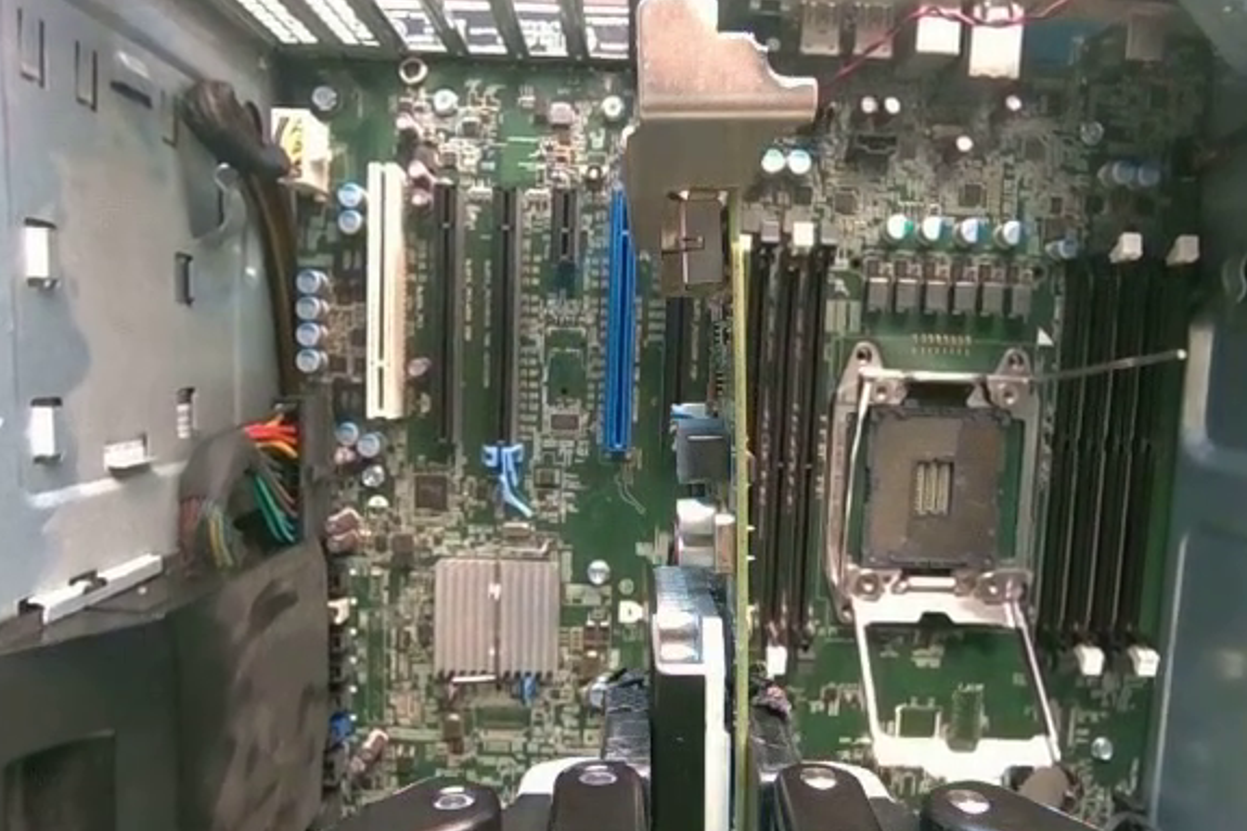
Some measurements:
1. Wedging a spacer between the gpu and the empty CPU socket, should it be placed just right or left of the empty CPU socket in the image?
left
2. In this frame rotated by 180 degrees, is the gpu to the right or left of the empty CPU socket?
right
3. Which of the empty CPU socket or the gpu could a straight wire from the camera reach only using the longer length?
the empty CPU socket
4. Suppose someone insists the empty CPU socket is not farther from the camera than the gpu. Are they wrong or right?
wrong
